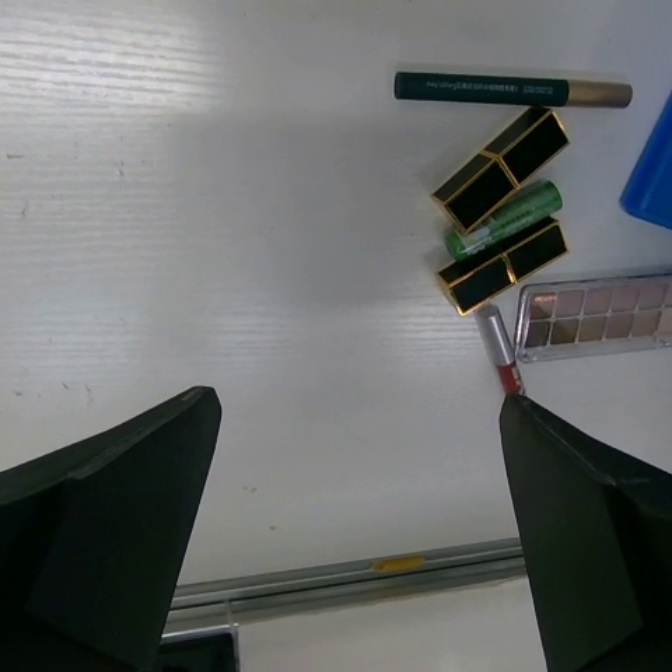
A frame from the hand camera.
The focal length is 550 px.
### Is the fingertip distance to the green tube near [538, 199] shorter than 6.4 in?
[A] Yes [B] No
B

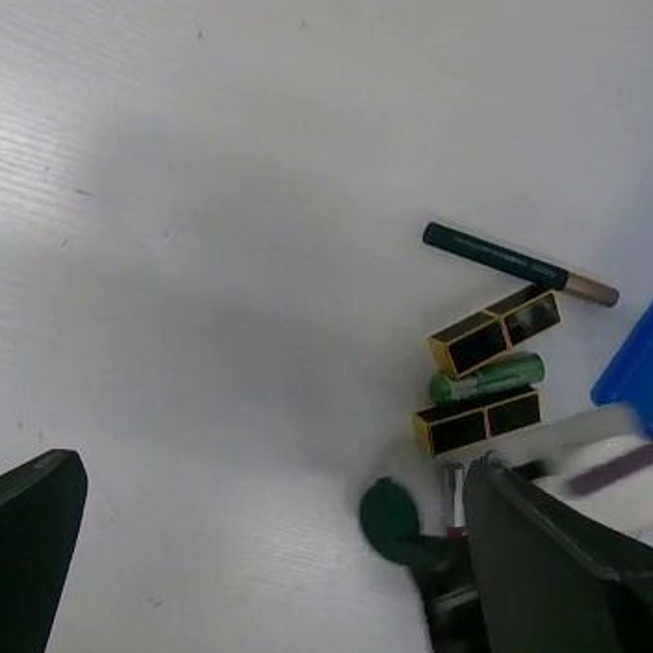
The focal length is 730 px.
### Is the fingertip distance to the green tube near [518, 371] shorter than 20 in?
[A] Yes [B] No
A

